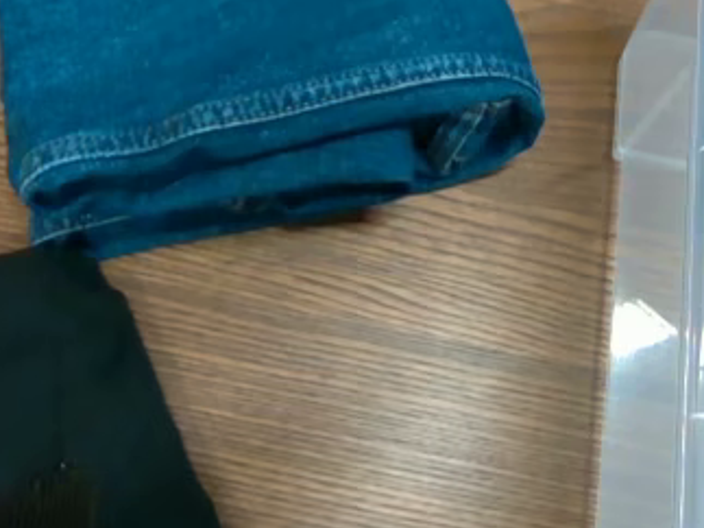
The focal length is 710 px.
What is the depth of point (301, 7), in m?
0.28
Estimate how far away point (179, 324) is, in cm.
30.4
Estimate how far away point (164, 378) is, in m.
0.30
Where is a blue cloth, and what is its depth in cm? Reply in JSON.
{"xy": [264, 70], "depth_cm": 26.9}
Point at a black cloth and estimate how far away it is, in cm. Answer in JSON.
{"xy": [3, 389], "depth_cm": 25.7}
